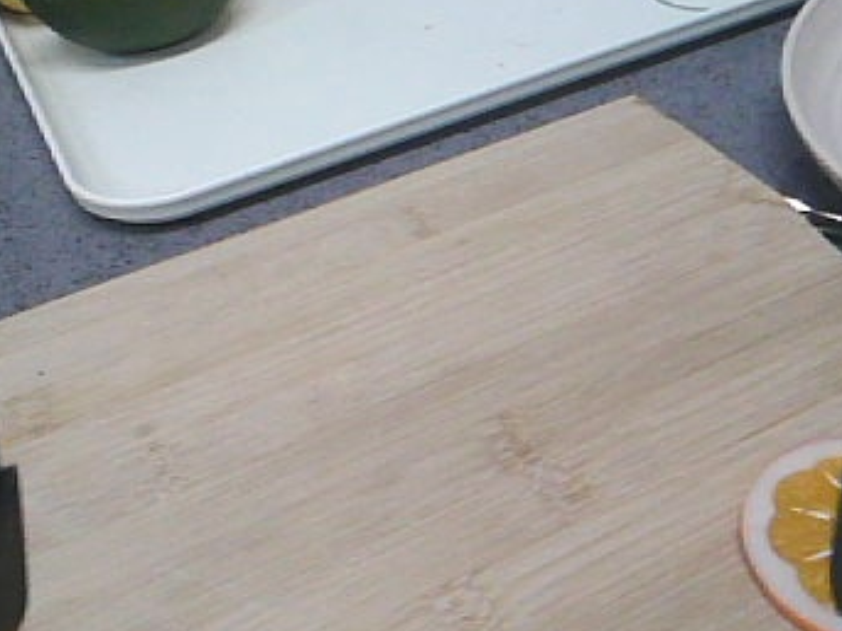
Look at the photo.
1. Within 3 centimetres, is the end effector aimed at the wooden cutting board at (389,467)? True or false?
false
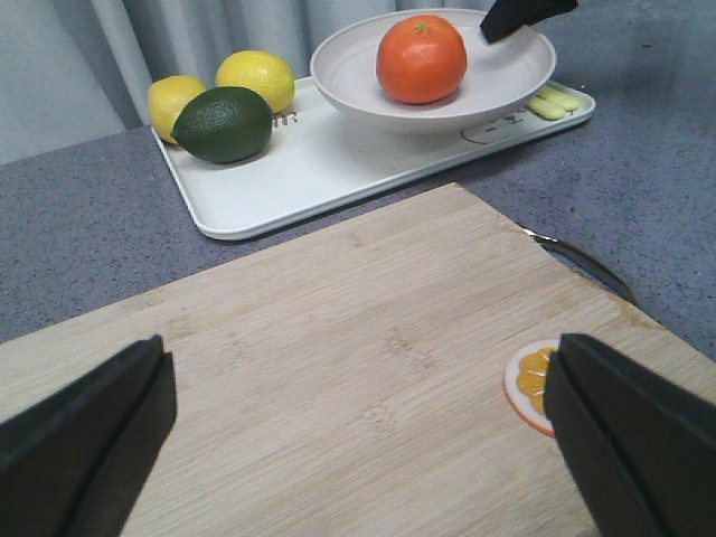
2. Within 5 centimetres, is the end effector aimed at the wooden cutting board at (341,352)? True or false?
false
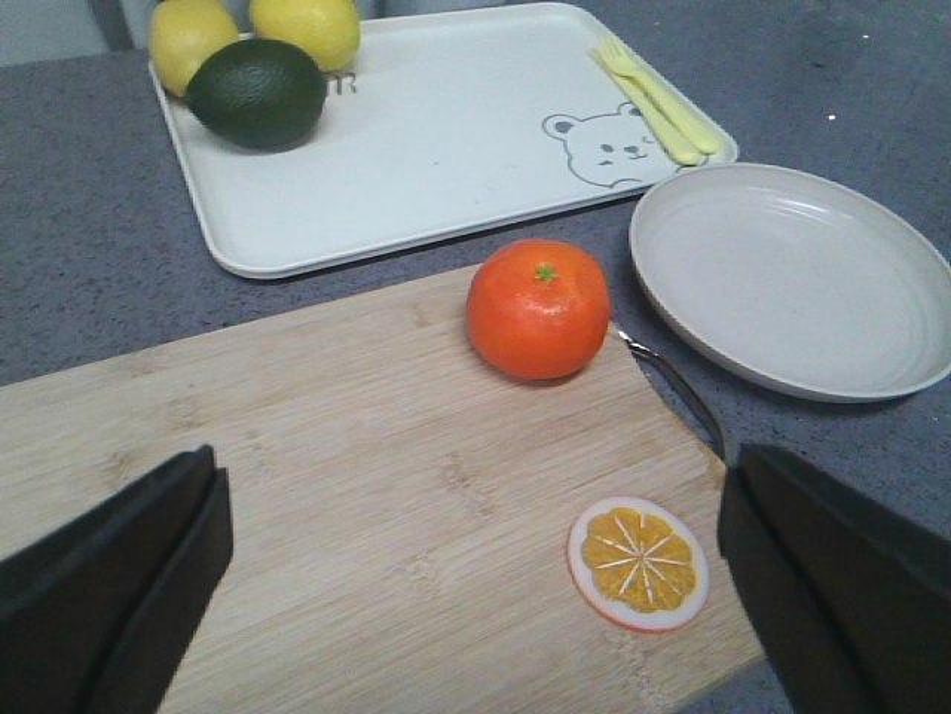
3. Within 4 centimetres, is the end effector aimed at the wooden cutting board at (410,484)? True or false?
false
